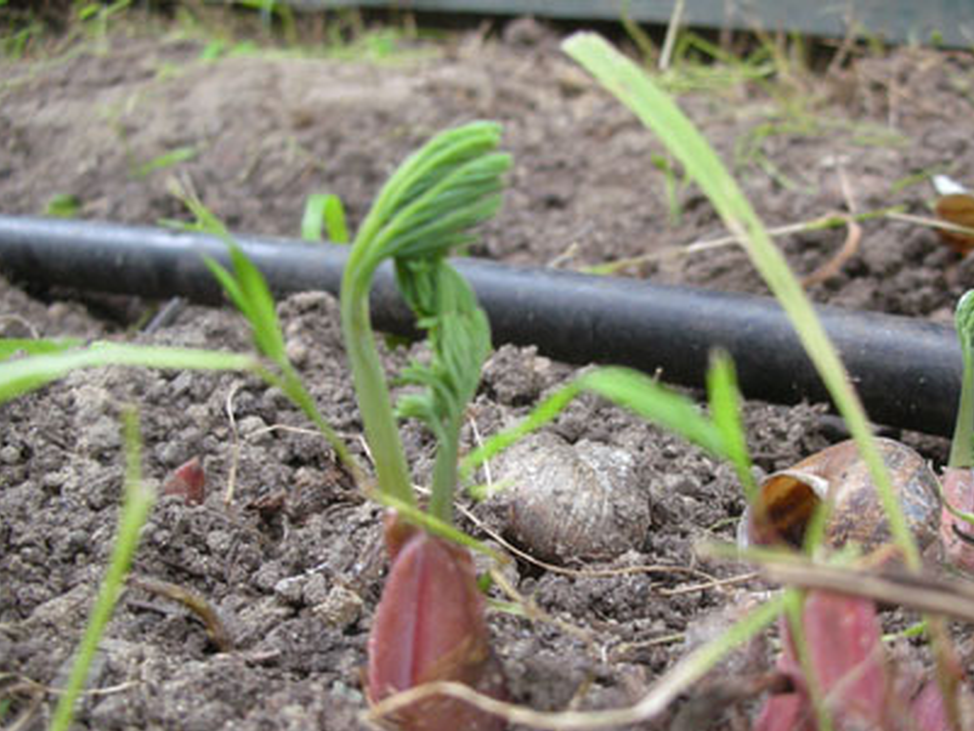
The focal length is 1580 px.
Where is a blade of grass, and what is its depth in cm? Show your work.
Pixel: (776, 280)
Endpoints: (581, 32), (960, 727)
Size in pixels = √((960 - 581)² + (727 - 32)²) = 792 px
Physical size ≈ 9.8 cm
Distance from the camera = focal length × physical size / size in pixels = 1580 × 9.8 / 792 = 19.6 cm
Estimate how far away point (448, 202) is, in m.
0.205
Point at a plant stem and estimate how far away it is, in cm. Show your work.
Pixel: (372, 387)
Endpoints: (353, 251), (401, 501)
Size in pixels = √((401 - 353)² + (501 - 251)²) = 255 px
Physical size ≈ 3.5 cm
Distance from the camera = focal length × physical size / size in pixels = 1580 × 3.5 / 255 = 21.7 cm
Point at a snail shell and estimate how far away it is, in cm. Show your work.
Pixel: (844, 499)
Endpoints: (744, 513), (936, 486)
Size in pixels = √((936 - 744)² + (513 - 486)²) = 194 px
Physical size ≈ 3.3 cm
Distance from the camera = focal length × physical size / size in pixels = 1580 × 3.3 / 194 = 26.9 cm
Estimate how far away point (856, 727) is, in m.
0.204
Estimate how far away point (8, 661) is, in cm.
23.8
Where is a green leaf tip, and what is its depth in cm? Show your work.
Pixel: (433, 292)
Endpoints: (399, 496), (448, 132)
Size in pixels = √((448 - 399)² + (496 - 132)²) = 367 px
Physical size ≈ 4.8 cm
Distance from the camera = focal length × physical size / size in pixels = 1580 × 4.8 / 367 = 20.7 cm
